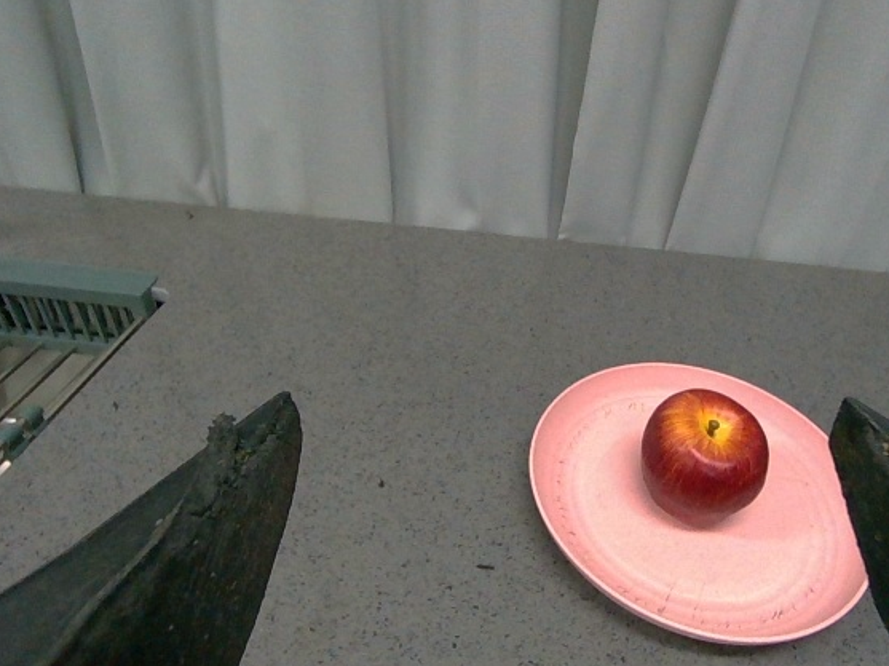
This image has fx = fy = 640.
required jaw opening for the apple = 8.0 centimeters
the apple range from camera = 38.2 centimeters
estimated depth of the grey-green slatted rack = 65.2 centimeters
